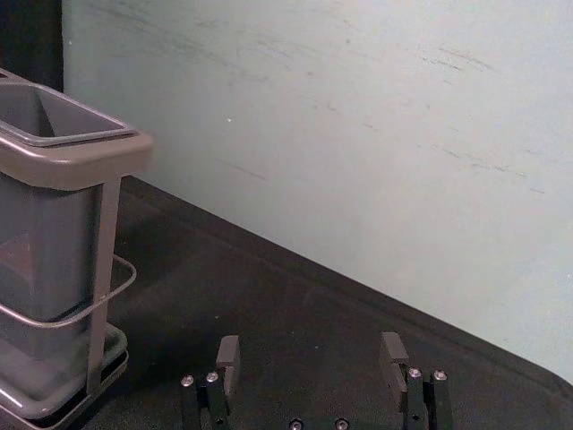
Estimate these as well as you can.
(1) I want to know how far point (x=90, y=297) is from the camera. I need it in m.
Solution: 0.174 m
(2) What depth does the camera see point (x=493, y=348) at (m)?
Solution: 0.383 m
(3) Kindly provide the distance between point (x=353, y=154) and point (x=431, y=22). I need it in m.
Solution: 0.246 m
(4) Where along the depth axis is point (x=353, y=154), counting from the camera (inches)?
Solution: 26.5 in
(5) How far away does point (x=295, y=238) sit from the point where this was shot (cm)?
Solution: 77.4 cm
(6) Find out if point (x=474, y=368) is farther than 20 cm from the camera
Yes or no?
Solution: Yes
